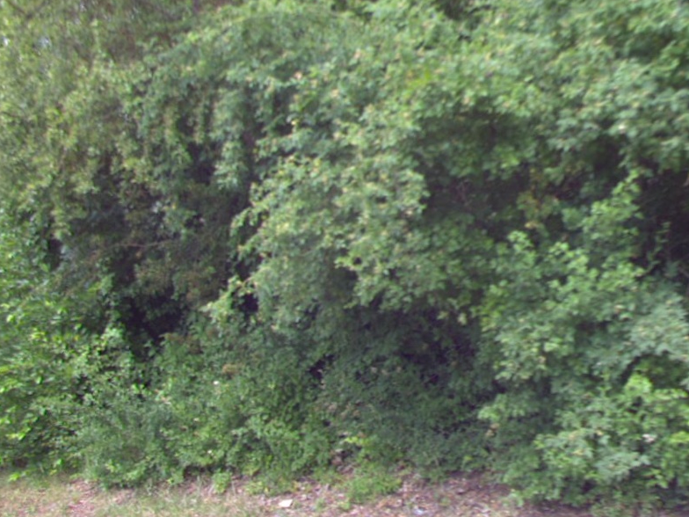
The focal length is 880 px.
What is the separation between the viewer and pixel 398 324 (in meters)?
6.24

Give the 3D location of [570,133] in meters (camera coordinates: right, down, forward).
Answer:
(1.24, -0.66, 4.82)

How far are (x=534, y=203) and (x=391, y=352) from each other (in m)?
1.56

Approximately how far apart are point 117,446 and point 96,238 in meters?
2.73

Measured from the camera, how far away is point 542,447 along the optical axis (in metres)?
4.69

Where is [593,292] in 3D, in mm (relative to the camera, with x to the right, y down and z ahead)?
(1277, 170, 4437)

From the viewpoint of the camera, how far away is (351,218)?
4.82 meters

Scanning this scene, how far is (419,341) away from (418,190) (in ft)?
6.19

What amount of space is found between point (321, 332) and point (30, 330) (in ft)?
10.3

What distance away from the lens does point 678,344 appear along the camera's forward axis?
4.03 metres

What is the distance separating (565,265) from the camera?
457 cm

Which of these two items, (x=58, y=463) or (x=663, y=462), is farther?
(x=58, y=463)

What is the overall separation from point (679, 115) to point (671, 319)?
0.93m

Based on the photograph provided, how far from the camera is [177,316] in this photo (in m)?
8.69

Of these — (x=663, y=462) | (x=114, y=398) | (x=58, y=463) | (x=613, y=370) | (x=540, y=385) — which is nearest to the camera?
(x=663, y=462)

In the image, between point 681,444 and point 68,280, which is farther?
point 68,280

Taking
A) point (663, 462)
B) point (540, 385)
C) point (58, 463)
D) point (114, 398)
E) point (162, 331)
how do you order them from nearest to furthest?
point (663, 462), point (540, 385), point (114, 398), point (58, 463), point (162, 331)

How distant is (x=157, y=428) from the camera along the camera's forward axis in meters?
6.63

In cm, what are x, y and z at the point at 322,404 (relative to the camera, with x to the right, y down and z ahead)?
(-16, 103, 626)

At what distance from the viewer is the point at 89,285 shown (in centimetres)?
754

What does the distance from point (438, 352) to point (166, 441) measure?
2.27 m

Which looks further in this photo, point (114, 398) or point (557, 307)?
point (114, 398)

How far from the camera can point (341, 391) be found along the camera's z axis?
611 cm
